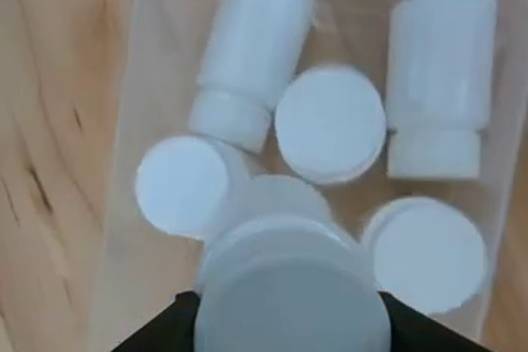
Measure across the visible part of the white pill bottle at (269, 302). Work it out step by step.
True size ~ 3.2 cm
Endpoints: (201, 302), (381, 302)
Size in pixels = 381 - 201 = 180 px
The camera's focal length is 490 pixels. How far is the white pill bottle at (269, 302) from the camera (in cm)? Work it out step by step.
Depth = focal length * true size / size in pixels = 490 * 3.2 / 180 = 8.7 cm
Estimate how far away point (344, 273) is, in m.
0.09
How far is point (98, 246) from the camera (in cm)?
26.4
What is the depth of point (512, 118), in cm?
21.9
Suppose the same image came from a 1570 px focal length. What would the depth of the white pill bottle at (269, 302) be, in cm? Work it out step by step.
Depth = focal length * true size / size in pixels = 1570 * 3.2 / 180 = 27.9 cm
